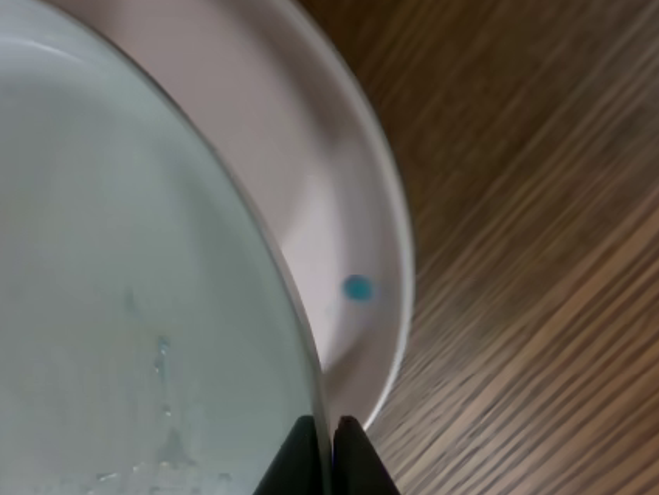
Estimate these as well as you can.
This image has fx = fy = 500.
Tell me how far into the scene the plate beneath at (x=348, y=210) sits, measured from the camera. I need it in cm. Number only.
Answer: 13.5
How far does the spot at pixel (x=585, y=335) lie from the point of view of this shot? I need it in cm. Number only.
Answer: 13.8
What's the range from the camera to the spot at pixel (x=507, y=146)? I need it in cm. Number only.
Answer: 12.3
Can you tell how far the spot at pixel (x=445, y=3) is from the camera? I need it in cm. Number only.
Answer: 11.3
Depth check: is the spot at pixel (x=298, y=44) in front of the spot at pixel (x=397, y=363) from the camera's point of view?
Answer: Yes.
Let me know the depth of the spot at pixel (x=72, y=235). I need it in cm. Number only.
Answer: 12.4
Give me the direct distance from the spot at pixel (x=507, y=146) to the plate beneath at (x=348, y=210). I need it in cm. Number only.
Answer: 4.3
